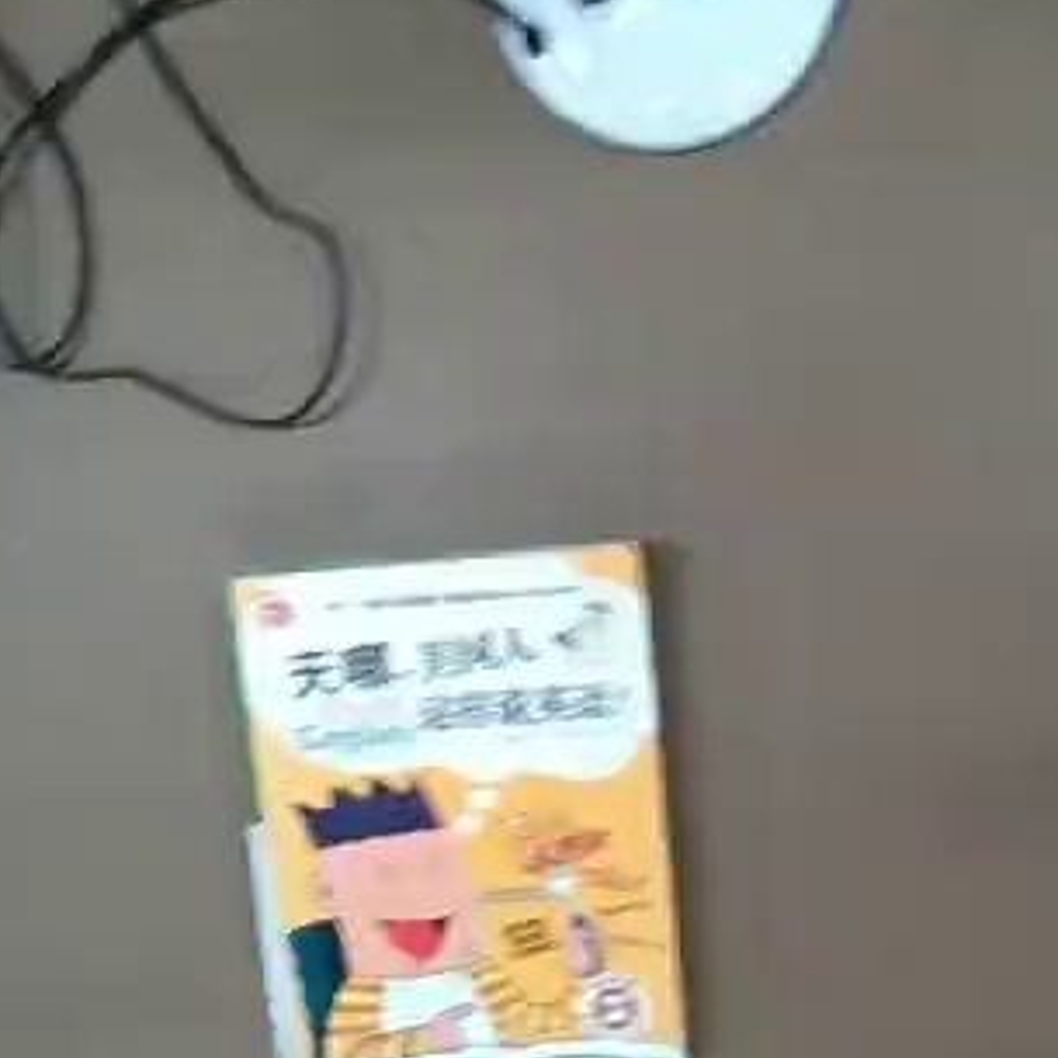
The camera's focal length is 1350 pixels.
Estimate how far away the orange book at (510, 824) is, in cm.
60.1
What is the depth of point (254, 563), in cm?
60.4
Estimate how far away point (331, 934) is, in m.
0.600
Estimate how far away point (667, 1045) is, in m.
0.596
